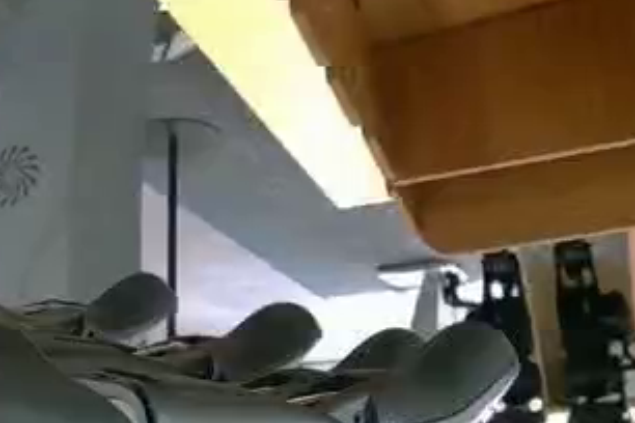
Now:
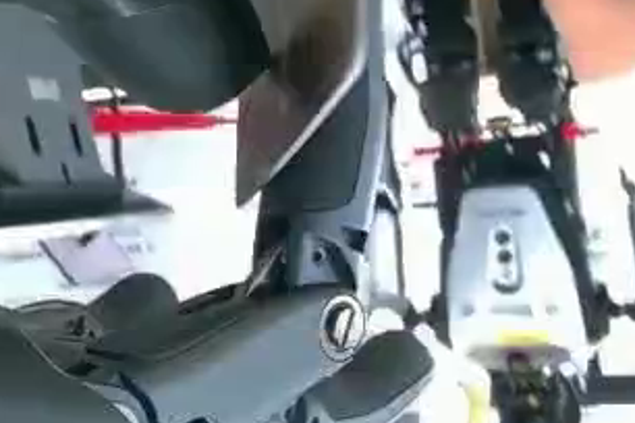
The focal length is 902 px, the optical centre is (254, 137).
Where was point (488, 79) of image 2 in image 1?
[555, 420]
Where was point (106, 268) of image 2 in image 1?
out of view
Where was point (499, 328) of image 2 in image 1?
out of view
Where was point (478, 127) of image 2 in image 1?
out of view
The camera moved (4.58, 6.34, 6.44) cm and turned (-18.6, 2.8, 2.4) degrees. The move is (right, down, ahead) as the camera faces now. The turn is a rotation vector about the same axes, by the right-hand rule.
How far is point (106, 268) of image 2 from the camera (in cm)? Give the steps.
In image 1: out of view, so can't triangulate
Depth by eye: about 230.0 cm
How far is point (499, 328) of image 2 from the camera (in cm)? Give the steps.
In image 1: out of view, so can't triangulate
Depth by eye: about 184.8 cm
